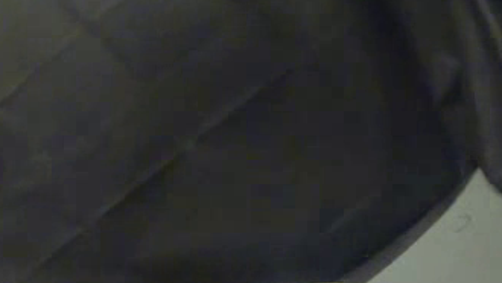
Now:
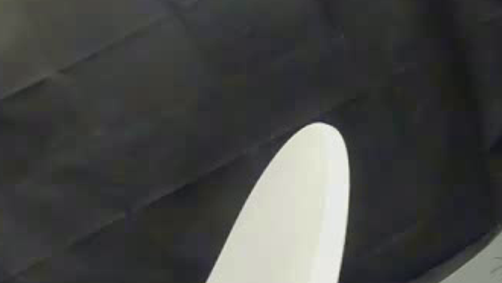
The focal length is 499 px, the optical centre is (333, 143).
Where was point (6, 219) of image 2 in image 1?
out of view
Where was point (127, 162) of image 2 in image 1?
[74, 178]
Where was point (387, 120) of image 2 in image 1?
[320, 94]
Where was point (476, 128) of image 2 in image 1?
[419, 88]
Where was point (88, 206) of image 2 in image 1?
[49, 225]
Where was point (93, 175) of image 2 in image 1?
[47, 196]
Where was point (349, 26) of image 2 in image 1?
[262, 8]
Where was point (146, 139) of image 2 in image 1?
[87, 153]
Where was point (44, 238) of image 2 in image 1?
[17, 262]
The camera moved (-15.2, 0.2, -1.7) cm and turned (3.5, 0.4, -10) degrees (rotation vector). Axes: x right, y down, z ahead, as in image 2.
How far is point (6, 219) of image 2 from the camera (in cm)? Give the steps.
In image 1: out of view, so can't triangulate
Depth by eye ≈ 93.1 cm
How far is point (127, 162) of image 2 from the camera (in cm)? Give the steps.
In image 1: (74, 178)
Lens distortion: too large to triangulate
Depth by eye ≈ 103.0 cm
